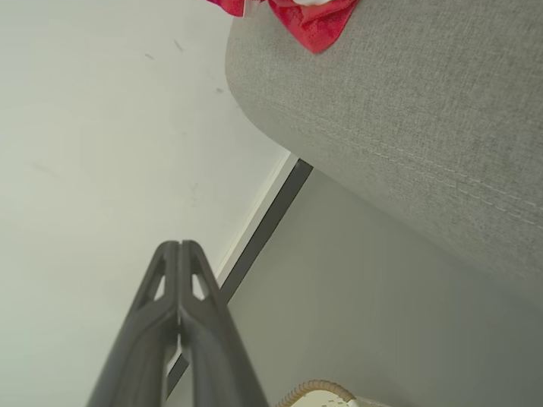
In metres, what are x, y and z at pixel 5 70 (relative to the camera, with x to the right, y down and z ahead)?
(-0.385, -0.201, 0.491)

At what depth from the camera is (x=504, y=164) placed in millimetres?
184

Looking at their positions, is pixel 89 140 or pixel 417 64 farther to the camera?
pixel 89 140

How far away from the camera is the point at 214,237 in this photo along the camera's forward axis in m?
0.747

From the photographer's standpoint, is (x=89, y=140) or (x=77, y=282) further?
(x=77, y=282)

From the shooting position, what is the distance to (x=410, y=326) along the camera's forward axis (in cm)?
53.5

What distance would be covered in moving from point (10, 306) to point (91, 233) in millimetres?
240

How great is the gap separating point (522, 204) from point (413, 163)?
0.207ft

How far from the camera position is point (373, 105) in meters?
0.252

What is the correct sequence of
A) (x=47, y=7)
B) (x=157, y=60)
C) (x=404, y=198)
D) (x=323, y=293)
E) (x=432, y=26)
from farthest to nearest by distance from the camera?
1. (x=323, y=293)
2. (x=157, y=60)
3. (x=47, y=7)
4. (x=404, y=198)
5. (x=432, y=26)

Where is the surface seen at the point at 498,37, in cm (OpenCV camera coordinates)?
(9.8, -7.2, 18.6)

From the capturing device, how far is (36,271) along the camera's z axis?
63.3cm

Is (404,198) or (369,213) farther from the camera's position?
(369,213)

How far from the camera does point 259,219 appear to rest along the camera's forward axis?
76.2 centimetres

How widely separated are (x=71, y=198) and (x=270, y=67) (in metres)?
0.434

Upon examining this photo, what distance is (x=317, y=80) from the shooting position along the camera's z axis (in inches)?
11.90

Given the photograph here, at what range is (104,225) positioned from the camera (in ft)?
2.123

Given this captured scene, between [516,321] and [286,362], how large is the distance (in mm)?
367

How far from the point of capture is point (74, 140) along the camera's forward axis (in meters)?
0.568

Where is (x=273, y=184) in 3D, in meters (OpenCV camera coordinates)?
(0.002, -0.038, 0.740)

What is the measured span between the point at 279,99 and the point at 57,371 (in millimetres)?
797

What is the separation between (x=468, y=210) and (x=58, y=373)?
2.927ft

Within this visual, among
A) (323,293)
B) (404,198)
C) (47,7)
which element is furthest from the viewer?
(323,293)
